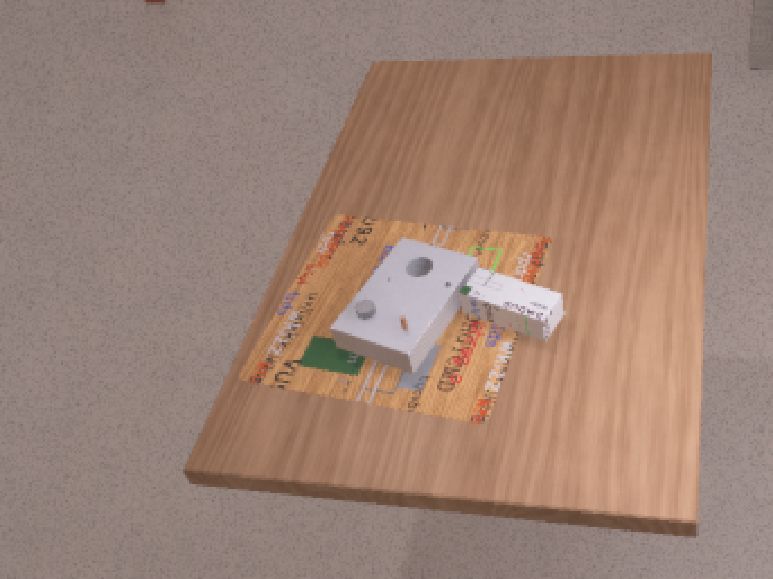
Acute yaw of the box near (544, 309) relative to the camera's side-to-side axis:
35 deg
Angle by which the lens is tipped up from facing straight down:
46 deg
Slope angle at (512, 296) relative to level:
1 deg
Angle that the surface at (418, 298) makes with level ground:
0 deg
